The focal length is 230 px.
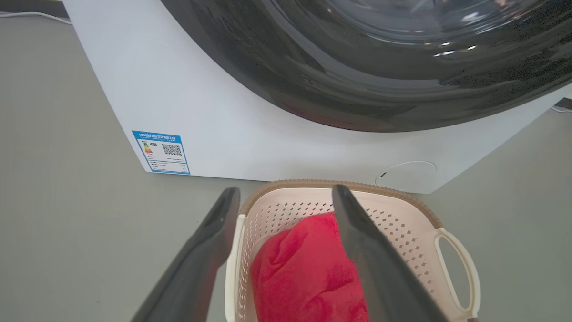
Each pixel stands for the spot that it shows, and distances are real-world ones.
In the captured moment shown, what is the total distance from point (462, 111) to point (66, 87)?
820 millimetres

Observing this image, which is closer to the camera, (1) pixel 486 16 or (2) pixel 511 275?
(1) pixel 486 16

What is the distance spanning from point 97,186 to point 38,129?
217 mm

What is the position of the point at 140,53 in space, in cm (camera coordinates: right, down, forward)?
(-16.3, -12.0, 25.4)

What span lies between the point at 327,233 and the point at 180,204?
0.279 metres

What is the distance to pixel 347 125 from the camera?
0.315m

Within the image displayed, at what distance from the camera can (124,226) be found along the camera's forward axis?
405mm

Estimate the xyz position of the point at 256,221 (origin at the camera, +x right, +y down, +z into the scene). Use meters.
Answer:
(-0.043, 0.086, 0.337)

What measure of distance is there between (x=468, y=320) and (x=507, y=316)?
284 mm

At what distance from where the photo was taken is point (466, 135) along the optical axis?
0.376 metres

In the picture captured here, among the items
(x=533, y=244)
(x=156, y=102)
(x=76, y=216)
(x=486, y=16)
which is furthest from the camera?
(x=533, y=244)

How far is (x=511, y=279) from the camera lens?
0.469 meters

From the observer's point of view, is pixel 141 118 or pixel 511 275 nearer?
pixel 141 118

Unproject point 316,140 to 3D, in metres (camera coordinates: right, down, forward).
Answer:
(0.050, -0.035, 0.384)

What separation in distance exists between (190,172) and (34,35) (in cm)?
71.3

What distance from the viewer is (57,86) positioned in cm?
55.3

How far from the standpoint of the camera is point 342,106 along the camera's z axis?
28.8 centimetres

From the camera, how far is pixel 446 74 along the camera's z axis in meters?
0.248

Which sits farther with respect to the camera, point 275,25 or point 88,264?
point 88,264

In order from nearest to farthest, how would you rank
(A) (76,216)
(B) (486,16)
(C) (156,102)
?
(B) (486,16)
(C) (156,102)
(A) (76,216)

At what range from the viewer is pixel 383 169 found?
1.525ft

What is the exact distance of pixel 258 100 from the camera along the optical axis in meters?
0.312

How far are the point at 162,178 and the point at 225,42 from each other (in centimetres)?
34.1
